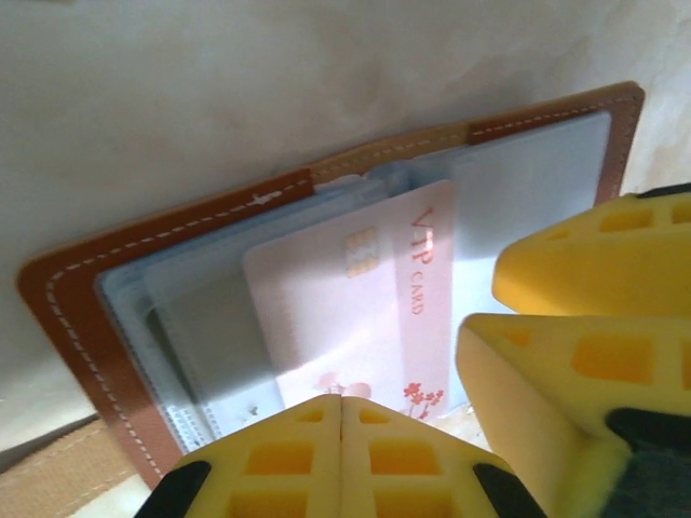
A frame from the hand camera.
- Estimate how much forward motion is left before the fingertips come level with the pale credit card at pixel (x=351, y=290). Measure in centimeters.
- 2.0 cm
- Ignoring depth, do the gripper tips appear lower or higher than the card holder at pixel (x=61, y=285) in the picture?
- lower
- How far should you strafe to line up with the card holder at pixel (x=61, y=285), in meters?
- 0.050 m left
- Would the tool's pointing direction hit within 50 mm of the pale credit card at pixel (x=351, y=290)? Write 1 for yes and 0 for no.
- 1
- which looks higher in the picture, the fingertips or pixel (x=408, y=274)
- pixel (x=408, y=274)
